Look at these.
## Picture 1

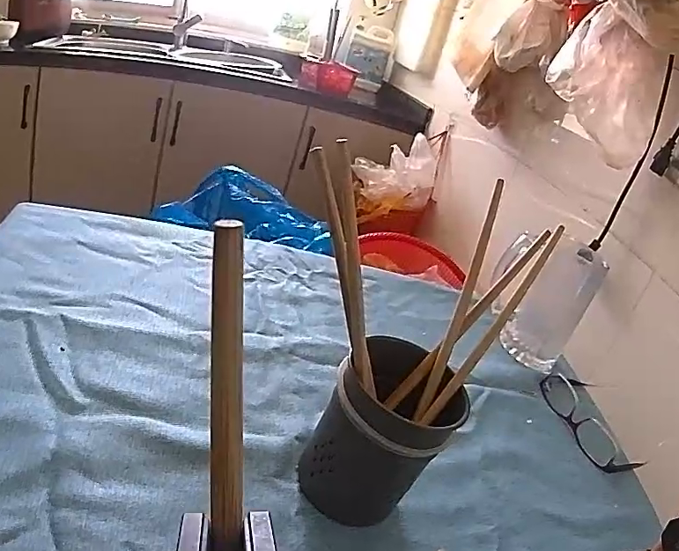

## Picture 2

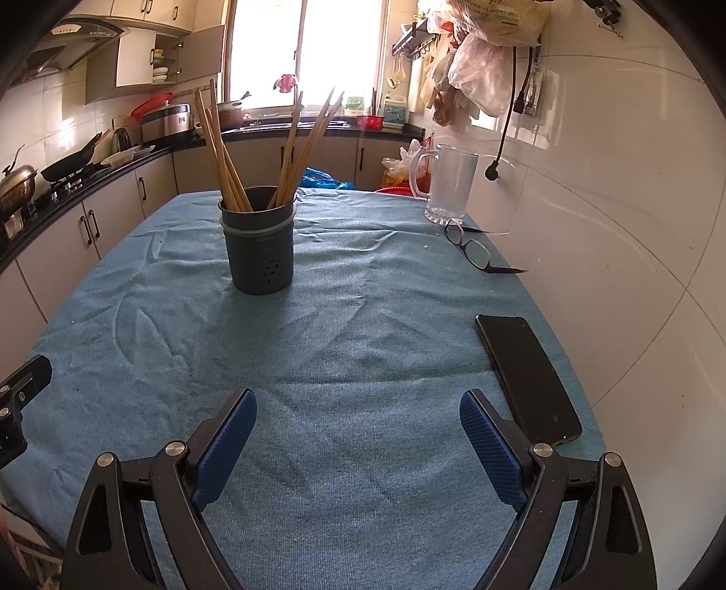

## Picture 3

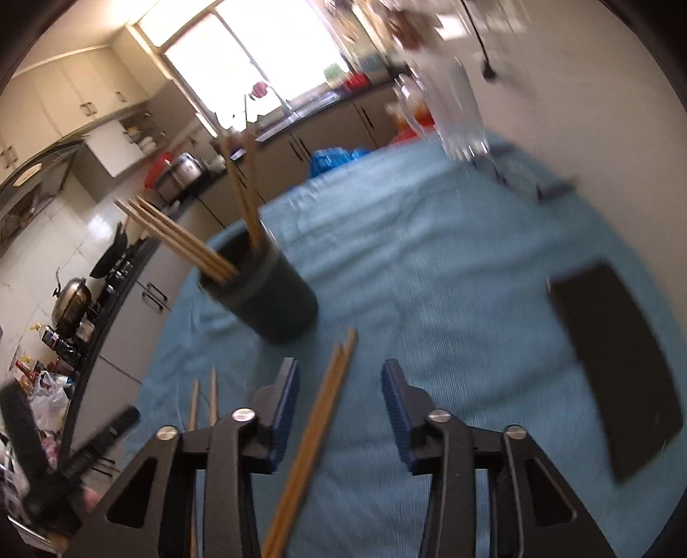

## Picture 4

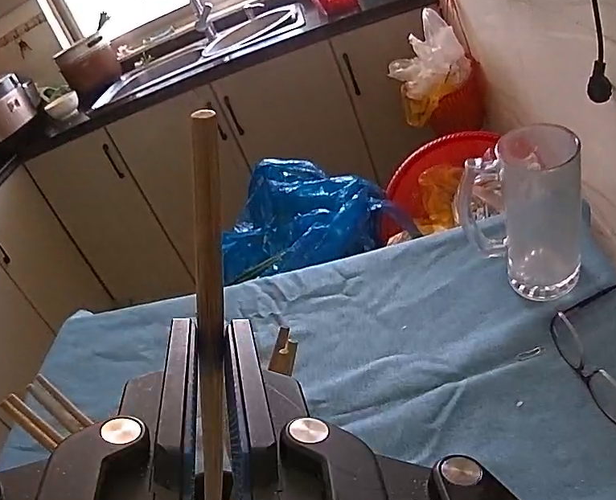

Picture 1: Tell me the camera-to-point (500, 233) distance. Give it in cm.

~111.0 cm

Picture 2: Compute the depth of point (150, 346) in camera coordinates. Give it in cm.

~22.2 cm

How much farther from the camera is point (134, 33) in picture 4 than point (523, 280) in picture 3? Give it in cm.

162.8 cm

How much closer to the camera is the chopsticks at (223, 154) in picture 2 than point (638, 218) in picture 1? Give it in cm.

51.7 cm

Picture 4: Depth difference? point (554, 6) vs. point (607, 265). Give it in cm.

~15.5 cm

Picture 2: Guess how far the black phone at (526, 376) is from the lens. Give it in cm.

~22.9 cm

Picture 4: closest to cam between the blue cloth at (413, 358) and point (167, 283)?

the blue cloth at (413, 358)

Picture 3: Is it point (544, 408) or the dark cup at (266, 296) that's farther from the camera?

the dark cup at (266, 296)

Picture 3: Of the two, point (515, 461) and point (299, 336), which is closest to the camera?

point (515, 461)

